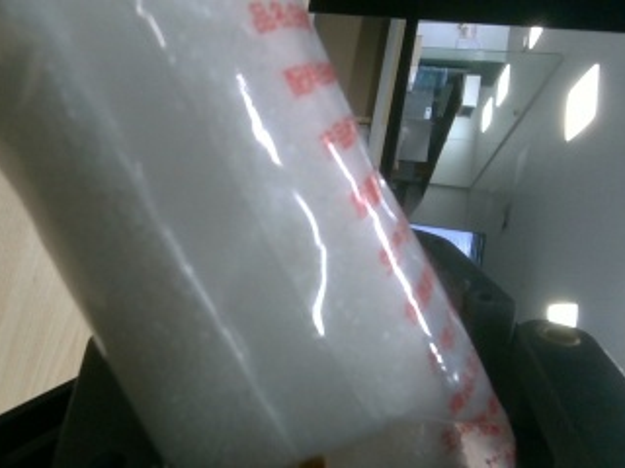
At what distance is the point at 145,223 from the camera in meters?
0.050

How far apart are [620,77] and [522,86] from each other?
69.9 centimetres

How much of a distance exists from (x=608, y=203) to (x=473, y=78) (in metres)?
1.381

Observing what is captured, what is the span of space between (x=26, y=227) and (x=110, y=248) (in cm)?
21.4

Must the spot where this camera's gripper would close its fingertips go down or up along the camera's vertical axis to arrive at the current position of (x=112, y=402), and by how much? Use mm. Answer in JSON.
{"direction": "down", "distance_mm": 18}

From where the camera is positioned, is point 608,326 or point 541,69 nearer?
point 608,326

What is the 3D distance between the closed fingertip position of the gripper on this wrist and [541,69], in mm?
4113

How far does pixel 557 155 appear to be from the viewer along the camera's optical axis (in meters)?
3.393

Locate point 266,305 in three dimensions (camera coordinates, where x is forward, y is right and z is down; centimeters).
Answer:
(5.5, -0.6, 0.9)

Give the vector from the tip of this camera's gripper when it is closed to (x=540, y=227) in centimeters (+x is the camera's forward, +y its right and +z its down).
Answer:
(335.7, 176.6, -6.0)

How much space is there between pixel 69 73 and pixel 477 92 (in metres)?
3.963

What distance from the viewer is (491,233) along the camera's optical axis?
12.485ft

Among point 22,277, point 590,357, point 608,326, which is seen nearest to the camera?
point 590,357

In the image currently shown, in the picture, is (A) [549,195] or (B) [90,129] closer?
(B) [90,129]

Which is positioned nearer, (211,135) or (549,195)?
(211,135)

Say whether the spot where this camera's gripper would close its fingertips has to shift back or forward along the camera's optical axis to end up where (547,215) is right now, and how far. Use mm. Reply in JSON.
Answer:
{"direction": "forward", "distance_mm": 3305}

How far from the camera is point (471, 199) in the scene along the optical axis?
374.6cm

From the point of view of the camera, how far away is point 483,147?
3.672 meters

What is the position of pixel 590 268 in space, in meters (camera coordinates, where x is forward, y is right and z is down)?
(3.016, 1.861, 0.230)

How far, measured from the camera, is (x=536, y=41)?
353.0cm

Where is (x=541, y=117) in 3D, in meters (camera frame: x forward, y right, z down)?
(3.590, 1.843, -0.941)

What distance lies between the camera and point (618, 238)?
2853 millimetres

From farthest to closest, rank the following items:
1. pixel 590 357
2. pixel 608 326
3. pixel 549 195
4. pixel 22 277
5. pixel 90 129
pixel 549 195 → pixel 608 326 → pixel 22 277 → pixel 590 357 → pixel 90 129

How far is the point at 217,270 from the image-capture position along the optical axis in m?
0.053

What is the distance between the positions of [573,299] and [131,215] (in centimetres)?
359.9

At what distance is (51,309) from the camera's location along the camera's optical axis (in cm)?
25.3

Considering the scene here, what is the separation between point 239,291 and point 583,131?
3.760 m
